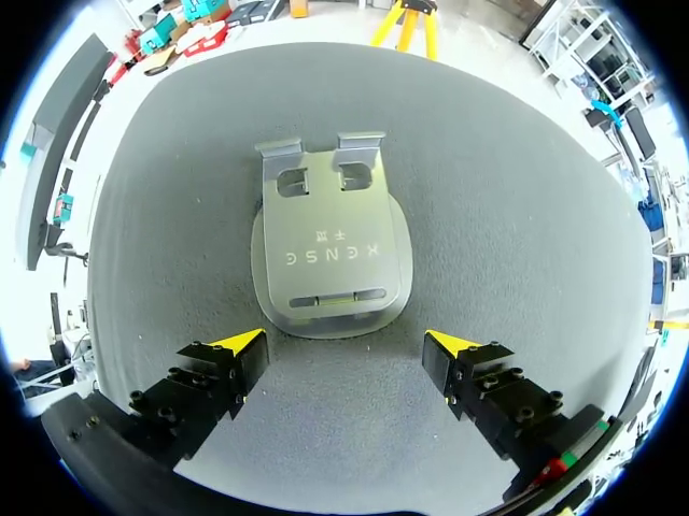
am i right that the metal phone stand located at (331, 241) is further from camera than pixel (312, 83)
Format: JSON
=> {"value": false}
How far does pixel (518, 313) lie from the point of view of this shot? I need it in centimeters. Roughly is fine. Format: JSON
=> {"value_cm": 12}
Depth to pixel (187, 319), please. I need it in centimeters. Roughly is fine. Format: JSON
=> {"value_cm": 11}
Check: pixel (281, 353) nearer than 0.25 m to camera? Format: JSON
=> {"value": true}
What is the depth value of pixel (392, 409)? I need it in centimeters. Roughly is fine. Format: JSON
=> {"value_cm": 11}
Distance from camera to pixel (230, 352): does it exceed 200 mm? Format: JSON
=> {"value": false}
